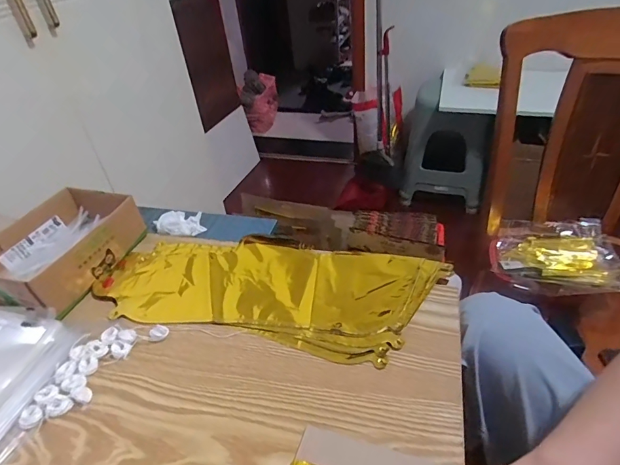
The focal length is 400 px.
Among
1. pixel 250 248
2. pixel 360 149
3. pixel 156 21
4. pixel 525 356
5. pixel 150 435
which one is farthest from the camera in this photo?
pixel 360 149

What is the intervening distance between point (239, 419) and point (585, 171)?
1027 millimetres

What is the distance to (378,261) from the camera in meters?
0.538

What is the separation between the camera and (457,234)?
1.714m

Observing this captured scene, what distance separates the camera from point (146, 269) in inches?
21.88

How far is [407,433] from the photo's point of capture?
0.359m

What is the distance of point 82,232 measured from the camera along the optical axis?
0.617 meters

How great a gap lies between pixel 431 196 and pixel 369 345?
1.703 m

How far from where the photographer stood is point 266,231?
66.5 cm

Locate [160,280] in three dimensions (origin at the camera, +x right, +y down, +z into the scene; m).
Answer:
(-0.198, 0.063, 0.537)

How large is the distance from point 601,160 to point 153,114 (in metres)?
1.498

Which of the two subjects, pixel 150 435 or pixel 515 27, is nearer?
pixel 150 435

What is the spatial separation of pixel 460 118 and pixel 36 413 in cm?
163.4

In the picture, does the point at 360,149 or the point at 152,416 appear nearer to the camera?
the point at 152,416

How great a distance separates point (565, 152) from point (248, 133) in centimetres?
186.3

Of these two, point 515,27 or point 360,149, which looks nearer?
point 515,27

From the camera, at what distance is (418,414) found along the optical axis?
1.219ft

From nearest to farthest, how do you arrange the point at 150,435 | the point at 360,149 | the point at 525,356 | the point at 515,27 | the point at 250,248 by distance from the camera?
the point at 150,435 → the point at 525,356 → the point at 250,248 → the point at 515,27 → the point at 360,149

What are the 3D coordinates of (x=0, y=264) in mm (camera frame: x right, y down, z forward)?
(-406, 42, 540)

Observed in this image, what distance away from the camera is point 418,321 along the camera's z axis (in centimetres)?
45.4

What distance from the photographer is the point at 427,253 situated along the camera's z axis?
0.808m

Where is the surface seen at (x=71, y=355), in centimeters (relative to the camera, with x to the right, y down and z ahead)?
(-26.3, 13.6, 45.1)

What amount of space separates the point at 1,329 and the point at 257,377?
0.315m
